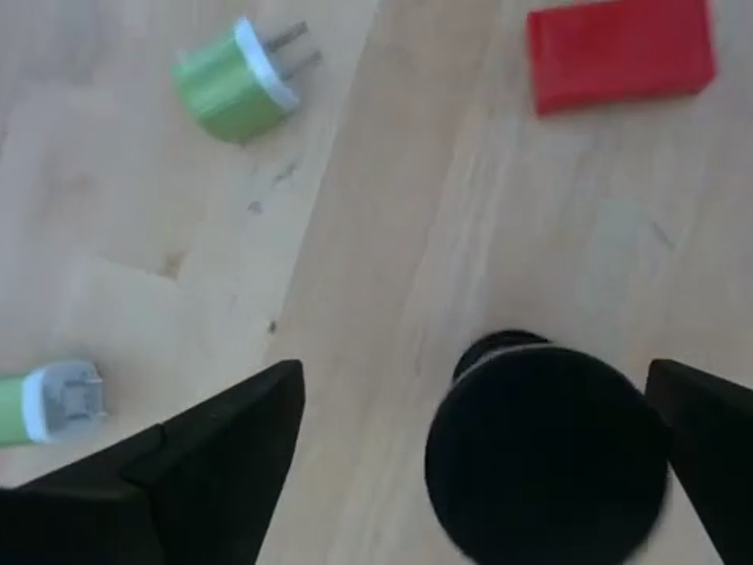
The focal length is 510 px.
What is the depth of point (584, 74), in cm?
17.2
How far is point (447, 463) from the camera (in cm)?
9.1
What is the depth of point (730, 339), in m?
0.18
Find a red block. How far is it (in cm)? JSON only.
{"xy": [618, 49], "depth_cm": 17.1}
